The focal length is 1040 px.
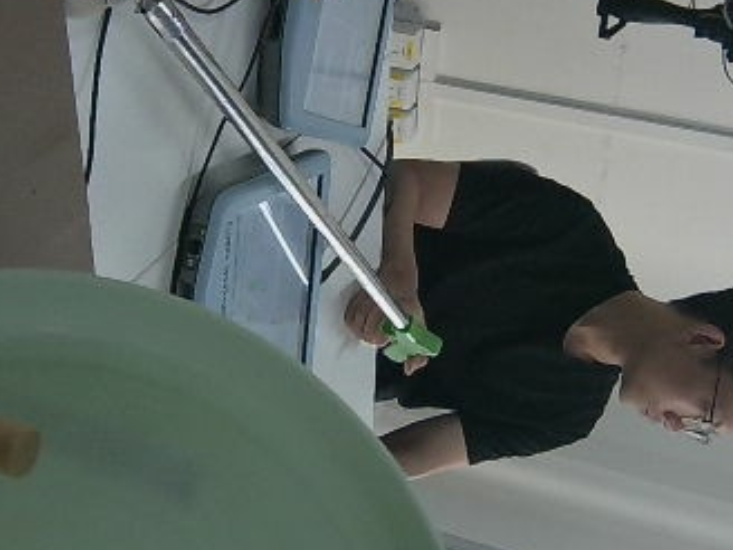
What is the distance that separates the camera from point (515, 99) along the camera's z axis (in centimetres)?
246.4

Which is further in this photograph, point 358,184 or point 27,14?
point 358,184

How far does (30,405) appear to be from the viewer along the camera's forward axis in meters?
0.22

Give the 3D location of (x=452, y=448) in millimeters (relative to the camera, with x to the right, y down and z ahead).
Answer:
(139, 279, 1672)

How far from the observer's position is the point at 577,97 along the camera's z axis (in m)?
2.41

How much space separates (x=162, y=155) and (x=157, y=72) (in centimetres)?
6.2

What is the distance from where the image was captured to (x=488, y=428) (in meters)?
1.65

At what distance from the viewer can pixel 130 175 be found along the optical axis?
70.4 centimetres

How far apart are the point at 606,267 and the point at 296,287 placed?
757 millimetres

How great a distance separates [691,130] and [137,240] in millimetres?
1864

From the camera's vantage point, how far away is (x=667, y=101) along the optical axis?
2.34m

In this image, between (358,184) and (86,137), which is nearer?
(86,137)

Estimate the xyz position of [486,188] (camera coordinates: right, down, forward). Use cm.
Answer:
(17.8, -12.9, 154.1)

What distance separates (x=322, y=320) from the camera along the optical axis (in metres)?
1.14

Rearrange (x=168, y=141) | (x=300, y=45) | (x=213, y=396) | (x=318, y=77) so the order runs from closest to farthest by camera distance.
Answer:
(x=213, y=396) < (x=168, y=141) < (x=300, y=45) < (x=318, y=77)

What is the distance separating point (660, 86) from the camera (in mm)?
2323

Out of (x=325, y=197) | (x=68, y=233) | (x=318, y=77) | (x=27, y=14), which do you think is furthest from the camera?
(x=325, y=197)

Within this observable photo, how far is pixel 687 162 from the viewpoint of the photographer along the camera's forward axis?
7.806 ft

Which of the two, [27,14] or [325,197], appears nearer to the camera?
[27,14]

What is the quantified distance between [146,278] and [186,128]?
113 millimetres

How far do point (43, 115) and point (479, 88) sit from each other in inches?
84.04

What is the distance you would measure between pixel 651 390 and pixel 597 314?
0.461ft

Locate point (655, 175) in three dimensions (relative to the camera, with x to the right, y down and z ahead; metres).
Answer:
(0.683, -0.235, 2.428)
